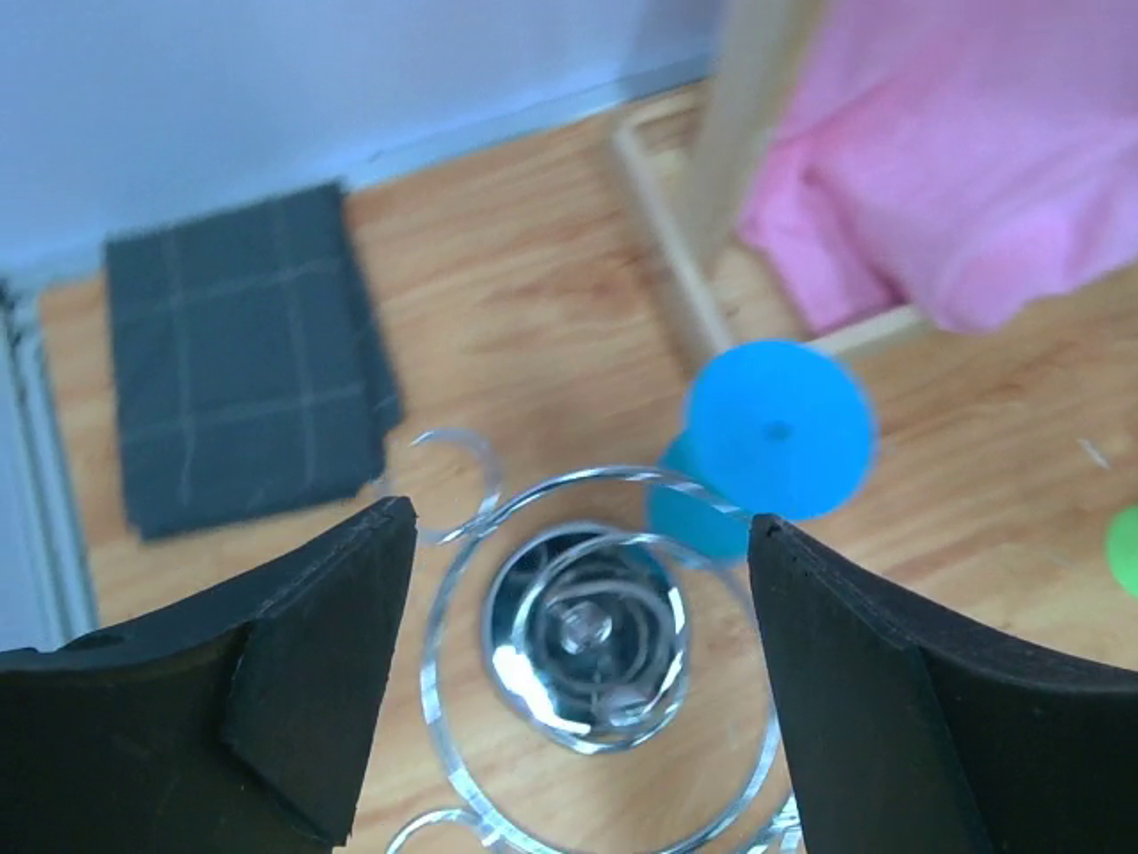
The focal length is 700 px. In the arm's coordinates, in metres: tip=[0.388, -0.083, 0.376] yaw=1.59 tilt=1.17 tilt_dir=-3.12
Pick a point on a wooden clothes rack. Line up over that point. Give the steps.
Wooden clothes rack: pixel (689, 209)
Spot straight below the gripper: (587, 605)
Error right in the image ≈ 0.065 m
Error up in the image ≈ 0.258 m
Image right, in the arm's axes = (cos(yaw), sin(yaw)) = (cos(1.59), sin(1.59)) = (-0.019, 1.000)
Image up, in the arm's axes = (-sin(yaw), cos(yaw)) = (-1.000, -0.019)
Move = error right × image right + error up × image up = 0.065 × (-0.019, 1.000) + 0.258 × (-1.000, -0.019) = (-0.259, 0.060) m
Target = tip + move = (0.388, -0.083) + (-0.259, 0.060) = (0.129, -0.023) m
Length of the move = √((-0.259)² + 0.060²) = 0.266 m
Lined up before moving (within 0.02 m)? 0.266 ≥ 0.02, so no
